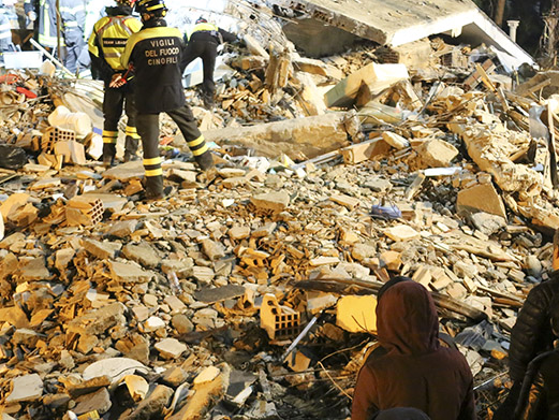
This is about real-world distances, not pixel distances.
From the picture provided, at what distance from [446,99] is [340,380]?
6.03 meters

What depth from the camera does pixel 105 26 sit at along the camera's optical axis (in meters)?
7.99

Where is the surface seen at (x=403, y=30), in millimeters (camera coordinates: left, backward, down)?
(-1927, -12788, -2764)

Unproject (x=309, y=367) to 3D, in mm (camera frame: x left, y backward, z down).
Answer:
(-207, -5675, 1092)

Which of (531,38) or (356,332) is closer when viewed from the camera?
(356,332)

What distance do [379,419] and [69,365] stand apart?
370cm

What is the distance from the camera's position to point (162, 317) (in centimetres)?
614

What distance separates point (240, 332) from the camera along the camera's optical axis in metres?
6.04

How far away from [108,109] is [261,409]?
13.6 ft

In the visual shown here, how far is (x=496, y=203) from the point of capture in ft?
27.0

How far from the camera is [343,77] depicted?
12320mm

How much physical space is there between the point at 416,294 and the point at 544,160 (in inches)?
253

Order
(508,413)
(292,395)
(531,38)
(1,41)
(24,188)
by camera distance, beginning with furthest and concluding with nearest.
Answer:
(531,38), (1,41), (24,188), (292,395), (508,413)

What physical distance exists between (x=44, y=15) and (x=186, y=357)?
8.10m

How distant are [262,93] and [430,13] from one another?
4242 millimetres

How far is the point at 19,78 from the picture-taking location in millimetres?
10571

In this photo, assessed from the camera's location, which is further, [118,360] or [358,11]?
[358,11]

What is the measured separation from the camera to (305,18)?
13060 millimetres

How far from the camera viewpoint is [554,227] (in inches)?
319

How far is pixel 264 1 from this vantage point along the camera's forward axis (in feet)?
43.3

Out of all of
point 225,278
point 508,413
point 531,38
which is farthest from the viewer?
point 531,38

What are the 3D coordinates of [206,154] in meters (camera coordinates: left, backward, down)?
(0.71, -8.38, -0.55)

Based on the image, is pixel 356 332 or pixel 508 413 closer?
pixel 508 413
